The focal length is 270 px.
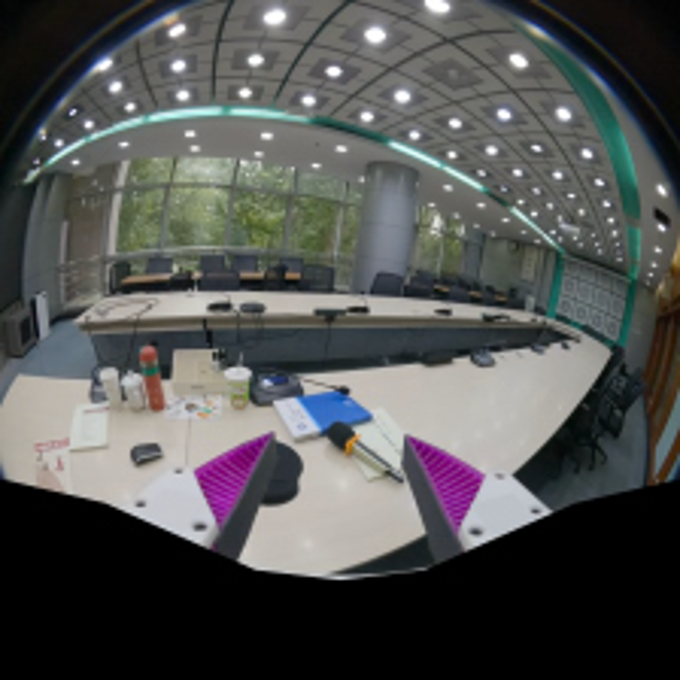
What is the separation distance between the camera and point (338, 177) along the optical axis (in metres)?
5.219

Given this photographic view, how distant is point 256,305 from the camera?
2035 mm

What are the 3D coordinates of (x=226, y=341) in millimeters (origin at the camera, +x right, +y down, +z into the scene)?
(-1074, 22, 2345)

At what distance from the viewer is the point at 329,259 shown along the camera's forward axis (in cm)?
621.1

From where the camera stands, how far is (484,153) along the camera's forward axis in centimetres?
270.7

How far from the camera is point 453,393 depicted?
1.187 m

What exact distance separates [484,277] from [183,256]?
31.829ft

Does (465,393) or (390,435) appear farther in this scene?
(465,393)

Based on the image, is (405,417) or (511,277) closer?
(405,417)

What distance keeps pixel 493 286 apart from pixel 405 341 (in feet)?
22.952

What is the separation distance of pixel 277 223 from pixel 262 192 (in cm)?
78.4

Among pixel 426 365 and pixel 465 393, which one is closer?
pixel 465 393

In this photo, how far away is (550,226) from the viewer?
4.896 meters

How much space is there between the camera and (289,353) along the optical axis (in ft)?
9.135

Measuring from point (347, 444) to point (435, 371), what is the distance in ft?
2.801

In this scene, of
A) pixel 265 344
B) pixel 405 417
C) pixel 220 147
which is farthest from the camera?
pixel 220 147

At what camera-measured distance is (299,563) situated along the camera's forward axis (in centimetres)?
38.6

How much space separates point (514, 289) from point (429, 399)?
29.305 feet

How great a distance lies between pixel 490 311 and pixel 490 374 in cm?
298.9

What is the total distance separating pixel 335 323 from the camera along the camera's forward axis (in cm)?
229.3

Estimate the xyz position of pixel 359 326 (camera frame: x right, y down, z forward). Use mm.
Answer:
(177, -117, 2422)

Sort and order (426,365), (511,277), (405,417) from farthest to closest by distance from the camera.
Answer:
(511,277), (426,365), (405,417)

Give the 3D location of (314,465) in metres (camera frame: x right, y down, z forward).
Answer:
(-0.073, 0.352, 0.677)
